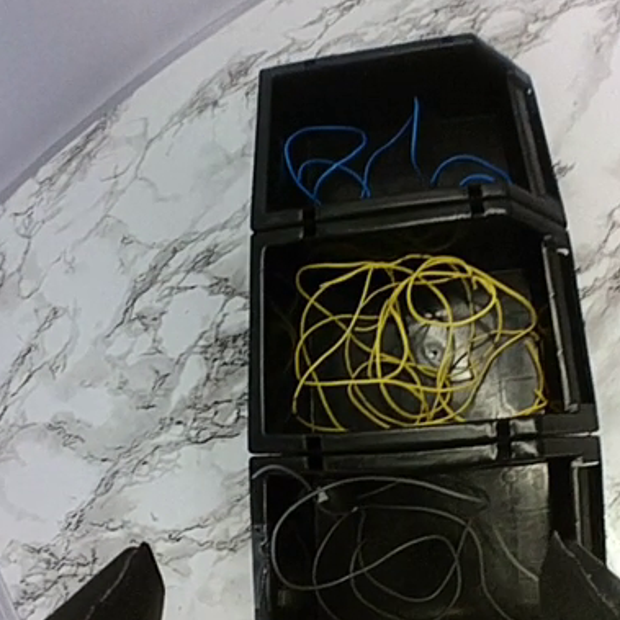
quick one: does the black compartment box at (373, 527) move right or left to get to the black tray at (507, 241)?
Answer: right
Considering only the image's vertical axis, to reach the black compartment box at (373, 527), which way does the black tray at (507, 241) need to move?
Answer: down
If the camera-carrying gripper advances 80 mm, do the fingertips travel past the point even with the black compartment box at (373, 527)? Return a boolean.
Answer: false
